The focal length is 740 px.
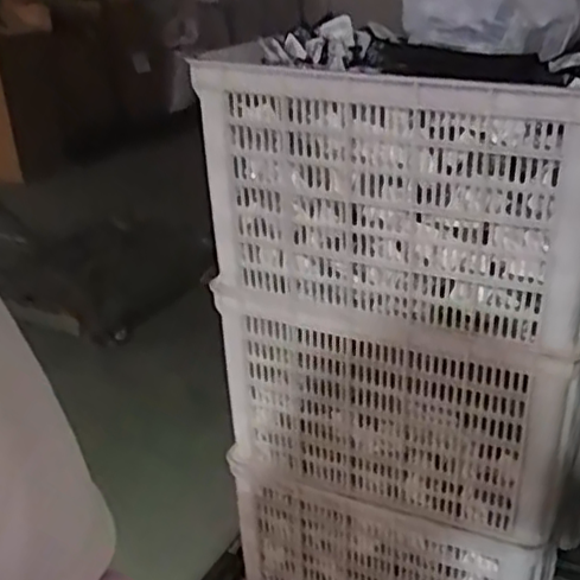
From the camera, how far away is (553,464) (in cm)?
105.6

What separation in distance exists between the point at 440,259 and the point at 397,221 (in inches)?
3.08

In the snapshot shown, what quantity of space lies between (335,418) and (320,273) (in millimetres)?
260

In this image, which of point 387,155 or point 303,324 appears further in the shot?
point 303,324

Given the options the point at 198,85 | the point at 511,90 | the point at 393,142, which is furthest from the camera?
the point at 198,85

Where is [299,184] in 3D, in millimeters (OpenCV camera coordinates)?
(17, -147, 1072)

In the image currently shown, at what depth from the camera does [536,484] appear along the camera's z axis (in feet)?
3.55

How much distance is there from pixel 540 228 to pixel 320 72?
13.50 inches

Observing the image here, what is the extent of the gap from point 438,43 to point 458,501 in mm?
689

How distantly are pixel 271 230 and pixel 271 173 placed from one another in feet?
0.29

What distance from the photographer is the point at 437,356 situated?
1.07 m

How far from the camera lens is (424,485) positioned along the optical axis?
1.18 meters

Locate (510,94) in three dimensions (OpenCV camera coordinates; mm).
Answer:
(261, -228, 875)

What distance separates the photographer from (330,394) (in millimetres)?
1208

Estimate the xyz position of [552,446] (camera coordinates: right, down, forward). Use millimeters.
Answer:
(386, 230, 1048)

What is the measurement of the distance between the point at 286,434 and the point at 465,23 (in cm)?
71.8

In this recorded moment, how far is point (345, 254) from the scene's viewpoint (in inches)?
42.65

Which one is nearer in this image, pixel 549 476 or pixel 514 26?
pixel 514 26

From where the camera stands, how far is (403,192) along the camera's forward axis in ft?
3.29

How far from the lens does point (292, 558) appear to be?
1.41m

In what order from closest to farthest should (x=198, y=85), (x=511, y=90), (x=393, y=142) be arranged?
(x=511, y=90)
(x=393, y=142)
(x=198, y=85)

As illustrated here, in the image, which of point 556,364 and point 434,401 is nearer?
point 556,364

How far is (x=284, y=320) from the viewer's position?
1.19 meters
